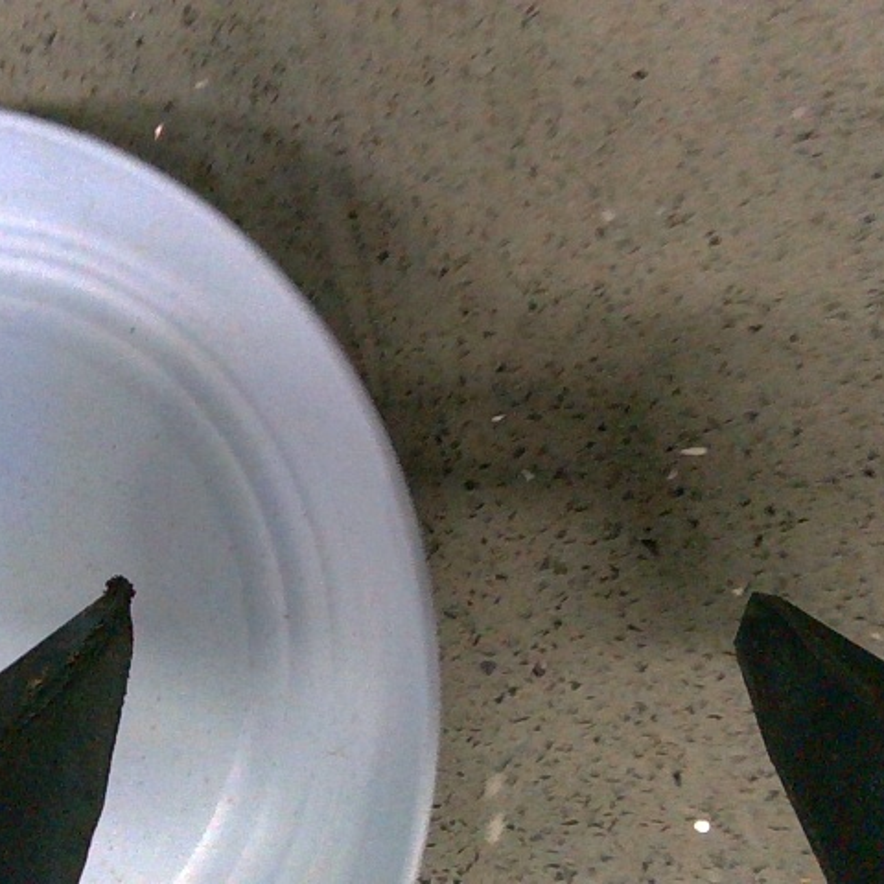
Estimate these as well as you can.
axial distance tip to the light blue plate near (56, 463):
2.1 inches
the light blue plate near (56, 463) left/right of gripper:
Left
